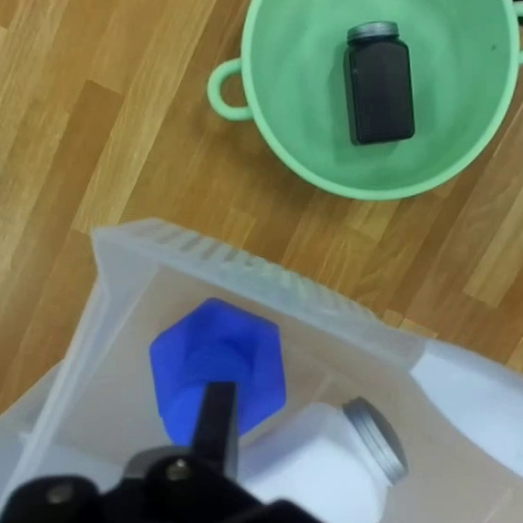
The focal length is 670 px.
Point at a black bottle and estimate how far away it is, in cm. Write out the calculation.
Pixel: (380, 100)
Endpoints: (345, 85), (410, 79)
Apparent size = √((410 − 345)² + (85 − 79)²) = 65 px
True size ≈ 3.9 cm
Depth = focal length × true size ÷ apparent size = 670 × 3.9 ÷ 65 = 40.2 cm
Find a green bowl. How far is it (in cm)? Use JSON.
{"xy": [461, 27], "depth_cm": 41.6}
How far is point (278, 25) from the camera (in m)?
0.413
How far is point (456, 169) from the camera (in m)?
0.391
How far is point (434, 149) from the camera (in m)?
0.432
